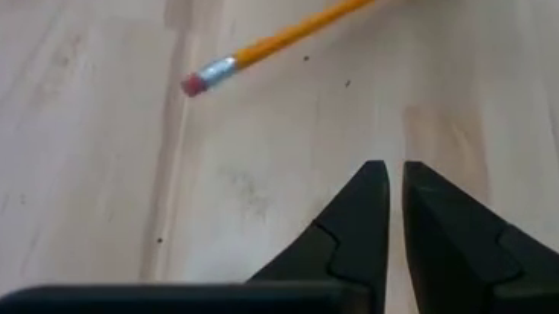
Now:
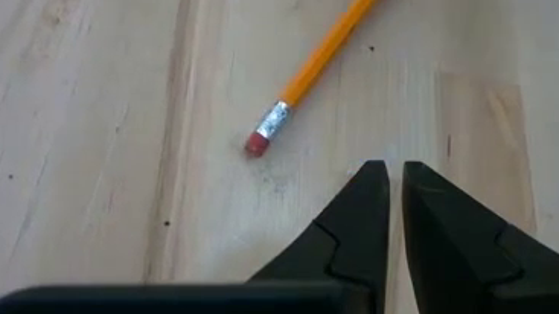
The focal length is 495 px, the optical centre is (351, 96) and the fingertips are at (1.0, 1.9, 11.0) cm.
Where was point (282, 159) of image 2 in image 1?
[265, 184]
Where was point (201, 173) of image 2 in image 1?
[192, 195]
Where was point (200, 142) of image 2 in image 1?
[191, 168]
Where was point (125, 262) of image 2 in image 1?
[122, 274]
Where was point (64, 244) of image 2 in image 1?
[67, 260]
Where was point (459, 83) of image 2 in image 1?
[424, 116]
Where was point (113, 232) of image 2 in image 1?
[111, 248]
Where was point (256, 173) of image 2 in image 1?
[241, 196]
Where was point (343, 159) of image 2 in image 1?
[318, 187]
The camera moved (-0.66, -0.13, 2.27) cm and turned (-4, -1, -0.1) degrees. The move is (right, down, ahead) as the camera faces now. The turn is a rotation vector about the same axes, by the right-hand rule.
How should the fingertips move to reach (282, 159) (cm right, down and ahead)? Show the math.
In image 1: (265, 184)
Lens distortion: small, but the point shifts too little to triangulate reliably
Depth ≈ 17.1 cm
Right of the camera = (x − centre x) × depth ÷ focal length = (282 − 351) × 17.1 ÷ 495 = -2.4 cm
Down from the camera = (y − centre y) × depth ÷ focal length = (159 − 96) × 17.1 ÷ 495 = 2.2 cm
Offset = (right, down, depth) − fingertips = (-2.4, 2.2, 17.1) − (1.0, 1.9, 11.0) = (-3.4, 0.3, 6.1) cm
Would closing now pinch that exact spot? no
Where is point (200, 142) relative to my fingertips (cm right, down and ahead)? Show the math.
In image 1: (191, 168)
Lens distortion: small, but the point shifts too little to triangulate reliably
Depth ≈ 16.4 cm
Right of the camera = (x − centre x) × depth ÷ focal length = (200 − 351) × 16.4 ÷ 495 = -5.0 cm
Down from the camera = (y − centre y) × depth ÷ focal length = (142 − 96) × 16.4 ÷ 495 = 1.5 cm
Offset = (right, down, depth) − fingertips = (-5.0, 1.5, 16.4) − (1.0, 1.9, 11.0) = (-6.0, -0.4, 5.4) cm
Would closing now pinch that exact spot? no
